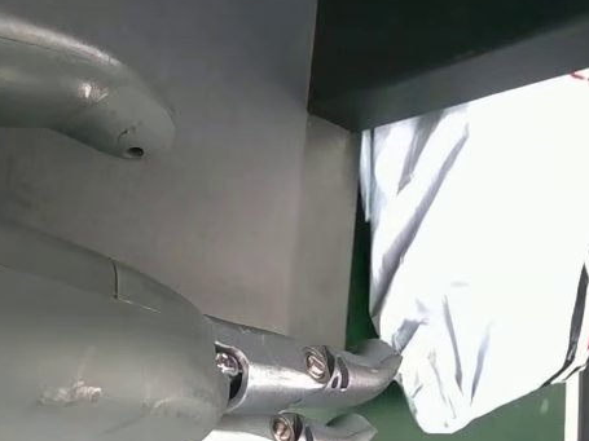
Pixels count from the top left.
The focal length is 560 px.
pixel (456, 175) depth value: 32.7 centimeters.
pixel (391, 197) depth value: 34.1 centimeters.
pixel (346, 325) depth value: 32.6 centimeters.
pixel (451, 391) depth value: 34.2 centimeters.
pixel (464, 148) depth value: 32.4 centimeters.
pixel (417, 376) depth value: 34.6 centimeters.
